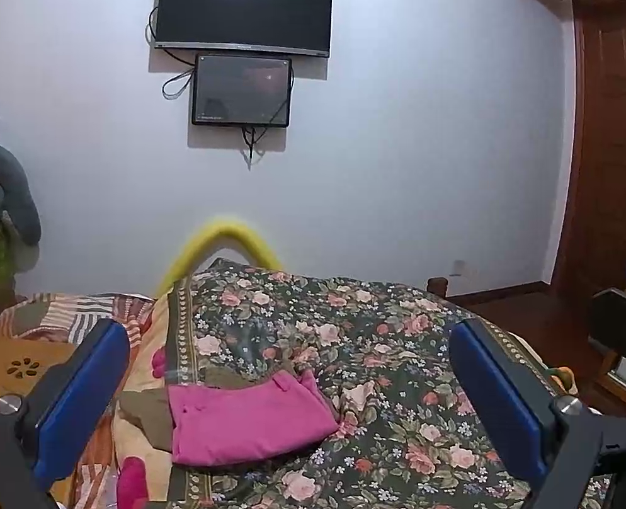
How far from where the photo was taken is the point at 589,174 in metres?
1.979

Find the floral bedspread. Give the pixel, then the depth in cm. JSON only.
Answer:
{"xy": [414, 487], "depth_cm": 42.2}

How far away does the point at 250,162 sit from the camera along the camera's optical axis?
1.609m

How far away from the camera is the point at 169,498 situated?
41.5 cm

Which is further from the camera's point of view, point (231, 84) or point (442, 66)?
point (442, 66)

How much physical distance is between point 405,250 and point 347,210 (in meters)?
0.418

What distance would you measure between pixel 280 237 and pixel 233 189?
12.28 inches

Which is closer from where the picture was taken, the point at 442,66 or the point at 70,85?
the point at 70,85

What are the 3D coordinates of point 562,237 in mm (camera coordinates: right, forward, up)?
(1709, 2248, 72)

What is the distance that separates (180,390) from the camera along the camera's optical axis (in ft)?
2.017

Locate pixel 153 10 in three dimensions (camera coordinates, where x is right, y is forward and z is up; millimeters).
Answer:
(-654, 1270, 1001)

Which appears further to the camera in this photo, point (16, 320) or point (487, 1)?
point (487, 1)

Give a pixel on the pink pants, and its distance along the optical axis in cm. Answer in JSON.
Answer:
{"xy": [247, 421], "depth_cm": 55.5}

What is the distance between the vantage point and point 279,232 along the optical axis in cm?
175.1

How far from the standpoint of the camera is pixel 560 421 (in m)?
0.071

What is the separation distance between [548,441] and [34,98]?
182.8cm

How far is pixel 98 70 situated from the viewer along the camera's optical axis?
1.289 meters

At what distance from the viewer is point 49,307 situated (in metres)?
0.909

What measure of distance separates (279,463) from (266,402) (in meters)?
0.108
